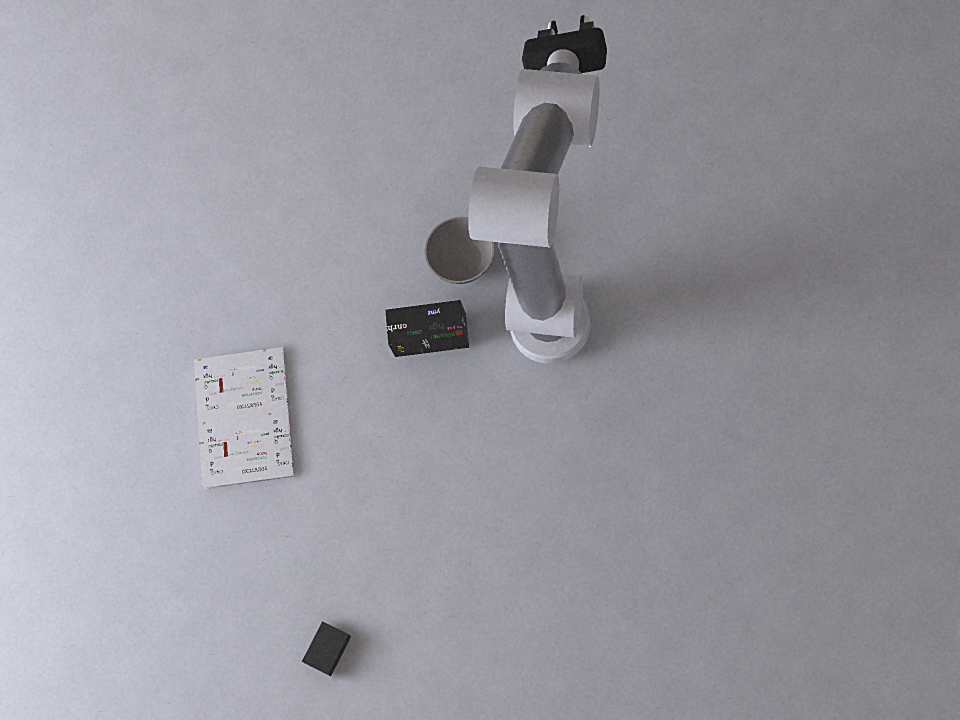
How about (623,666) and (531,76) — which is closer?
(531,76)

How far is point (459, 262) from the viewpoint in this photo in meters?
3.333

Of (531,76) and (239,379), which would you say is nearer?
(531,76)

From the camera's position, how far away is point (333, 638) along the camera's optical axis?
10.334 feet

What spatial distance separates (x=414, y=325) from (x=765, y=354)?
582 millimetres

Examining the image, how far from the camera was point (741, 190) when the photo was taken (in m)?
3.315

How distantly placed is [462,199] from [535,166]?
65.0 centimetres

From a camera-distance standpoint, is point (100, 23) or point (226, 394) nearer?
point (226, 394)

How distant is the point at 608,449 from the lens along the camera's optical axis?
10.532 feet

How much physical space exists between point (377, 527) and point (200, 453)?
0.330m

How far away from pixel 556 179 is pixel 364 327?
707 millimetres

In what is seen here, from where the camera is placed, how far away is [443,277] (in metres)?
3.303

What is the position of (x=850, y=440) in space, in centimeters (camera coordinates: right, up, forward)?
(60.1, -13.1, 316.7)

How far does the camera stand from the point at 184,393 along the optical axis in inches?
130.99

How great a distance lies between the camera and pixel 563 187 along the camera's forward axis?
3.355 metres

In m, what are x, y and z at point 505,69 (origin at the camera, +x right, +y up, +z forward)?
(0.045, 0.511, 3.433)

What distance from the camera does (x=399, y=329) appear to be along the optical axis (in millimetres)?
3236
